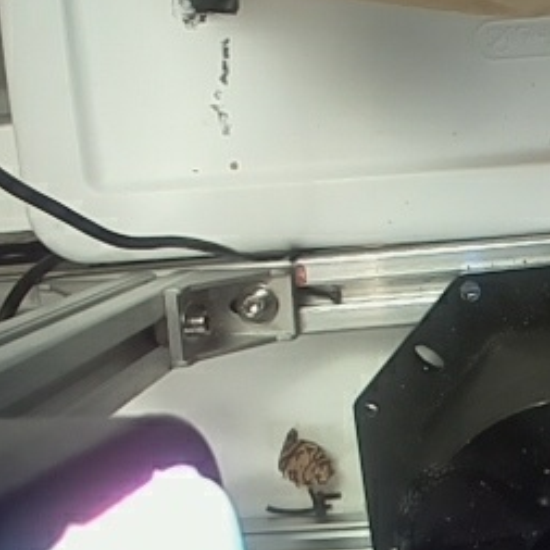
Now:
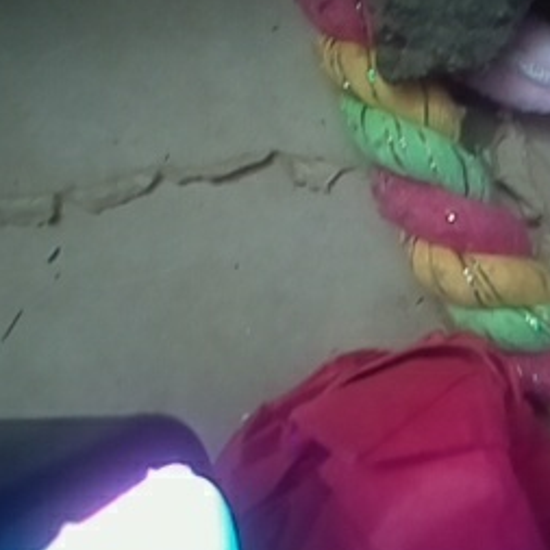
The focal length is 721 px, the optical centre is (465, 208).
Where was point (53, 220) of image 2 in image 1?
out of view
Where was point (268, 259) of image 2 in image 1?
out of view
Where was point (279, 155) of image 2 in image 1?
out of view
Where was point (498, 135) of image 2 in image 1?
out of view
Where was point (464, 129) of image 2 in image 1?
out of view
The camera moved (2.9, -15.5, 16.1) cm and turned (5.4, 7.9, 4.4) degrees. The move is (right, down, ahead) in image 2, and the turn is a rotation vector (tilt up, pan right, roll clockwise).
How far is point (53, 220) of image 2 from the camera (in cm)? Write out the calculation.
In image 1: out of view, so can't triangulate
Depth by eye ≈ 11.5 cm
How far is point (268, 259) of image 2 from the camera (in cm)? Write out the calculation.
In image 1: out of view, so can't triangulate
Depth by eye ≈ 12.0 cm
